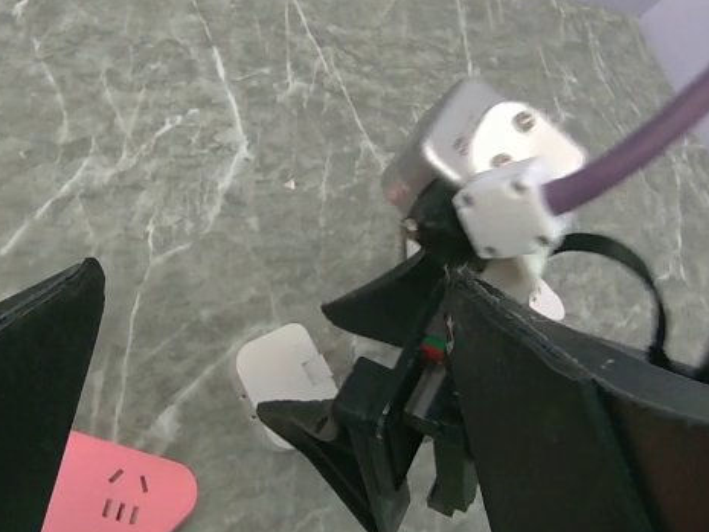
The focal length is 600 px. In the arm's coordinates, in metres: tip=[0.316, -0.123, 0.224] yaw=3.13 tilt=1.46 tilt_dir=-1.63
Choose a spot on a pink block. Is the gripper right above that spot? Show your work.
Pink block: at (115, 519)
Where the gripper would land: (116, 439)
Offset right in the picture ≈ -0.001 m
Offset up in the picture ≈ -0.040 m
Picture right, in the arm's axes = (cos(yaw), sin(yaw)) = (cos(3.13), sin(3.13)) = (-1.000, 0.012)
Picture up, in the arm's axes = (-sin(yaw), cos(yaw)) = (-0.012, -1.000)
Move = offset right × picture right + offset up × picture up = -0.001 × (-1.000, 0.012) + (-0.040) × (-0.012, -1.000) = (0.001, 0.040) m
Goal = tip + move = (0.316, -0.123) + (0.001, 0.040) = (0.317, -0.083) m
Length of the move = √(0.001² + 0.040²) = 0.040 m
Lined up (within 0.02 m)? 0.040 ≥ 0.02, so no
